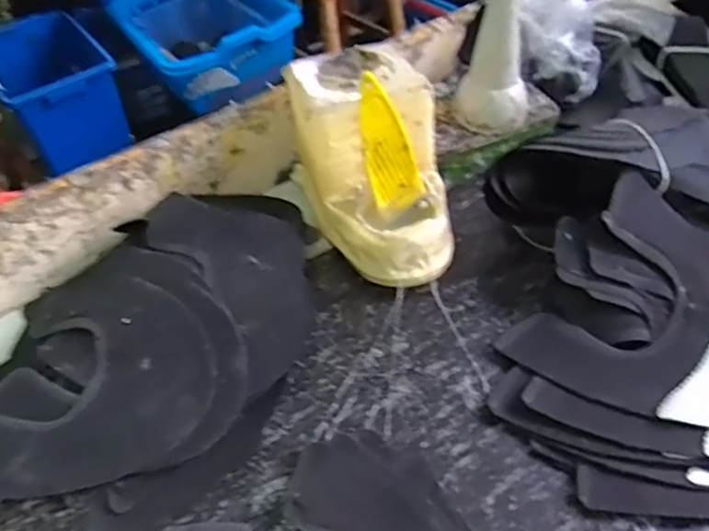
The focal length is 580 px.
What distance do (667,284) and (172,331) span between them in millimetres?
363

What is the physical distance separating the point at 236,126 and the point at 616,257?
345mm

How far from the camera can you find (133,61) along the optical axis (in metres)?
2.06

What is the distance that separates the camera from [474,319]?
1.515 ft

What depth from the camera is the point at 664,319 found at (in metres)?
0.43

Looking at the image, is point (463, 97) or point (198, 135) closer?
point (198, 135)

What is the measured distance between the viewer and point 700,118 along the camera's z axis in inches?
21.22

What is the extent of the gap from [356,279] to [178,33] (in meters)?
1.70

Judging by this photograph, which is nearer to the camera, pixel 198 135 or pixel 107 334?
pixel 107 334

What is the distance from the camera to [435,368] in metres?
0.43

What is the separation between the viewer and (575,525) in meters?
0.36

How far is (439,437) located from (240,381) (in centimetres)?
14.0

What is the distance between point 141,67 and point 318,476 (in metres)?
2.07

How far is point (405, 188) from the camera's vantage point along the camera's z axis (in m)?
0.46

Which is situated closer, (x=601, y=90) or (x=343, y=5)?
(x=601, y=90)

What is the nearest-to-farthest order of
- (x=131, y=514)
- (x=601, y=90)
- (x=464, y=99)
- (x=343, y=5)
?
(x=131, y=514), (x=464, y=99), (x=601, y=90), (x=343, y=5)

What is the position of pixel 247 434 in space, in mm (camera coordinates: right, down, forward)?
(-73, 116, 395)

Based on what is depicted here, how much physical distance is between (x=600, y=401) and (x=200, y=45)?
1.67 meters

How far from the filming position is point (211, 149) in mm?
533

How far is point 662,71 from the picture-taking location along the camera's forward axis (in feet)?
2.31

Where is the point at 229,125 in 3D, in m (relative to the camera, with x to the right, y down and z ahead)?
(-0.115, -0.129, 0.533)

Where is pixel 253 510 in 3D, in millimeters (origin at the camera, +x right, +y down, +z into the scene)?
(-63, 154, 362)

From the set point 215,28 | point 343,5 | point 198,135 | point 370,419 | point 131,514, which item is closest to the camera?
point 131,514
